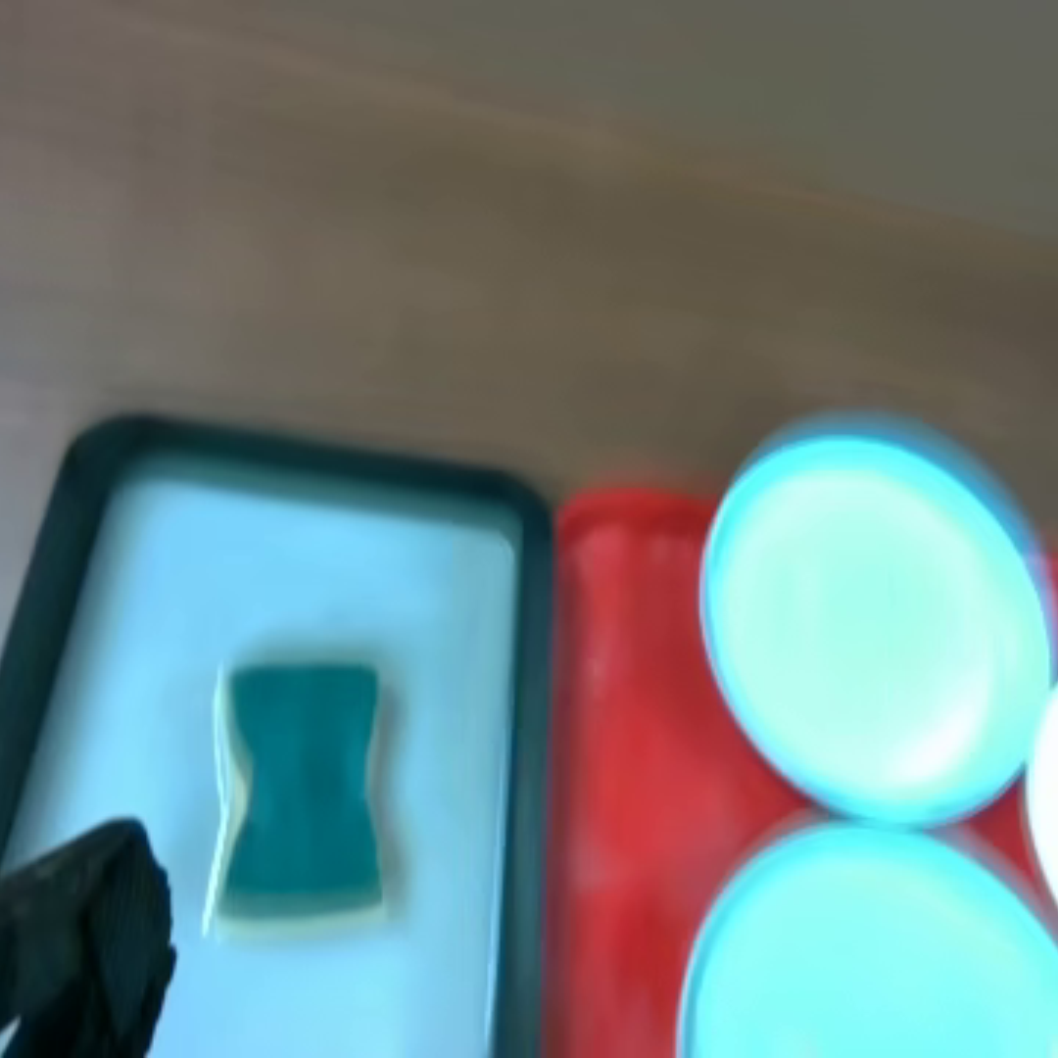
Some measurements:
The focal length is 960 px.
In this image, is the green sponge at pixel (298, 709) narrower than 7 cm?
Yes
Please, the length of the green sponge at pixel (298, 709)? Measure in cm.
8.8 cm
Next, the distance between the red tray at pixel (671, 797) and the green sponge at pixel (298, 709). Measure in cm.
15.4 cm
